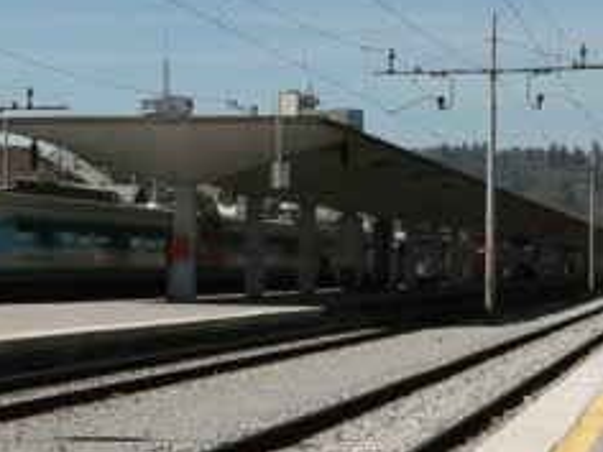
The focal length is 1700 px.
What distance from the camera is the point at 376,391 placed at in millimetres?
18856

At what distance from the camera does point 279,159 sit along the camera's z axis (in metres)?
44.8

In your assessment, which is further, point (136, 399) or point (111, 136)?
point (111, 136)

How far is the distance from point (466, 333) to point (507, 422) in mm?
21385

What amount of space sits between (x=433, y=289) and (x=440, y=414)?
201 ft

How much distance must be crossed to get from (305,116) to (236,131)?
268 centimetres

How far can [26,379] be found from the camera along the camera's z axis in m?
20.8

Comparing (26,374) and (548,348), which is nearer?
(26,374)

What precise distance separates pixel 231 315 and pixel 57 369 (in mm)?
11965

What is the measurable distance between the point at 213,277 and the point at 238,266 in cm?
401

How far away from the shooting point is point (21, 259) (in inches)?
1653

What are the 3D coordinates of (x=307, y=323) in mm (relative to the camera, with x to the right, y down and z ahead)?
(152, 2315, 40443)

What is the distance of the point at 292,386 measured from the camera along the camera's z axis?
2126cm

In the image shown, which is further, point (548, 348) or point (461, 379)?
point (548, 348)

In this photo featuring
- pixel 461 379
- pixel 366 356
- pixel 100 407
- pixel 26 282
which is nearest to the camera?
pixel 100 407

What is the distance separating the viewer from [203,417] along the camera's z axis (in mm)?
16842

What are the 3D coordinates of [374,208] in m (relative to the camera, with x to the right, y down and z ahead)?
(3.21, -0.78, 75.16)

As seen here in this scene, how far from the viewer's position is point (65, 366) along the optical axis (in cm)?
2453

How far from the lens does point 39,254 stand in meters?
43.0

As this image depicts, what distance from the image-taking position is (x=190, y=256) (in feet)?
158

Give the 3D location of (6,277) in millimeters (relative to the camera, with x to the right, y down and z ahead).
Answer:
(-7218, 1248, 41423)

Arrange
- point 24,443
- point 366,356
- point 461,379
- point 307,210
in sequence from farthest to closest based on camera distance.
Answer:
point 307,210 → point 366,356 → point 461,379 → point 24,443

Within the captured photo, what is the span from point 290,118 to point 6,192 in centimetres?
836
